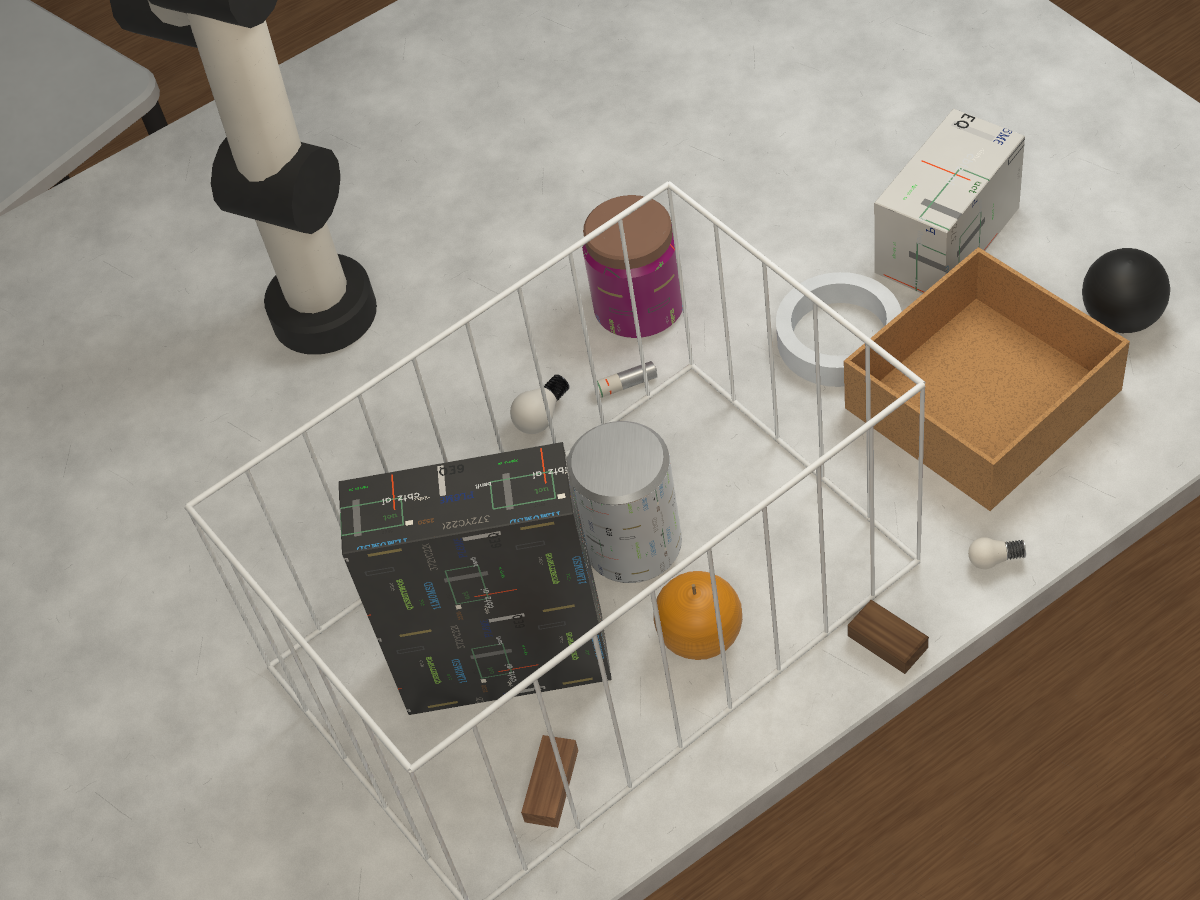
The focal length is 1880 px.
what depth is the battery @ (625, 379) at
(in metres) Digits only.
1.50

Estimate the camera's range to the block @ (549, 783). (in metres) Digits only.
1.29

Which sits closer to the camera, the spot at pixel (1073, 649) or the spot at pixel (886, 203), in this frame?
spot at pixel (886, 203)

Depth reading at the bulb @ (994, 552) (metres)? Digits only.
1.36

